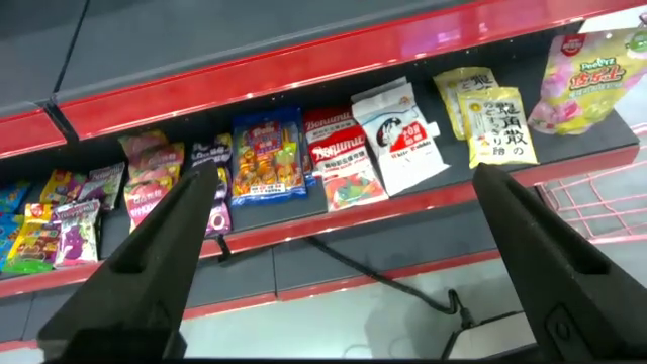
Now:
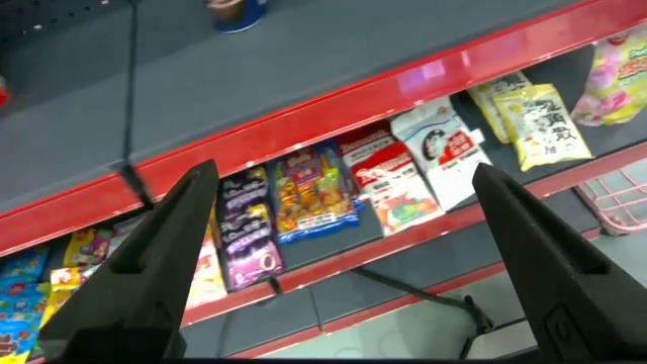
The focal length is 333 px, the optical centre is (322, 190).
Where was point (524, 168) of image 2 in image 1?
[471, 165]
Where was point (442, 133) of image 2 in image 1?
[398, 122]
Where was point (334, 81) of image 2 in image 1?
[236, 50]
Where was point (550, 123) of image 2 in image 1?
[505, 126]
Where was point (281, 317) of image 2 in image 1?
[241, 280]
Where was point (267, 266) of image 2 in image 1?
[216, 225]
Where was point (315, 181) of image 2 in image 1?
[274, 153]
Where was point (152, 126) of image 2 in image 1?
[81, 73]
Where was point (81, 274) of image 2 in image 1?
[52, 211]
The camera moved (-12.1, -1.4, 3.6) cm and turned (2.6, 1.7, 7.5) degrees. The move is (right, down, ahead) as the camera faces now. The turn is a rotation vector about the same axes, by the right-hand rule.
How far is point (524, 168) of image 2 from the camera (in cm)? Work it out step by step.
Same point in image 1: (471, 165)
Lens distortion: small
With the camera's turn undone = (471, 165) rotated by (-2.6, -1.7, -7.5) degrees = (455, 162)
Disparity in x = 455 - 524 = -69 px
Pixels from centre = 455 - 322 = 133 px
Depth = (focal length * move right - pixels from centre * move ahead) / disparity = (333 * (-12.1) - 133 * 3.6) / (-69) = (-4029.3 - 478.8) / (-69) = -4508.1 / (-69) = 65.3 cm
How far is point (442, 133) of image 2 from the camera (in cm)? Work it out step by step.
Same point in image 1: (398, 122)
Lens distortion: small
With the camera's turn undone = (398, 122) rotated by (-2.6, -1.7, -7.5) degrees = (379, 129)
Disparity in x = 379 - 442 = -63 px
Pixels from centre = 379 - 322 = 57 px
Depth = (focal length * move right - pixels from centre * move ahead) / disparity = (333 * (-12.1) - 57 * 3.6) / (-63) = (-4029.3 - 205.2) / (-63) = -4234.5 / (-63) = 67.2 cm
